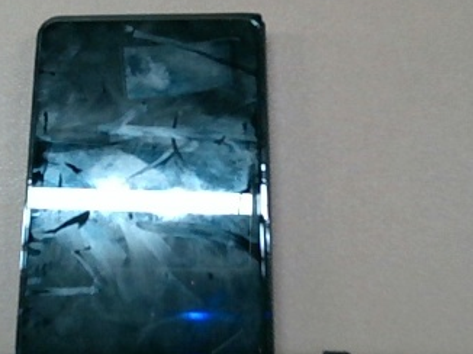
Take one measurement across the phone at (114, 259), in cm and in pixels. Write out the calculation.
Physical size ≈ 6.9 cm
Opposite edges: (22, 259), (269, 259)
Apparent size = 269 − 22 = 247 px
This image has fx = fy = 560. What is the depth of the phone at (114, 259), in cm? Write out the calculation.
Depth = focal length × physical size / apparent size = 560 × 6.9 / 247 = 15.6 cm
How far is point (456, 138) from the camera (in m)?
0.18
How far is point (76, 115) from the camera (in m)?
0.17
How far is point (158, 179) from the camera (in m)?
0.16
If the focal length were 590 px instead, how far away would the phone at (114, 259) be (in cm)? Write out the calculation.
Depth = focal length × physical size / apparent size = 590 × 6.9 / 247 = 16.5 cm
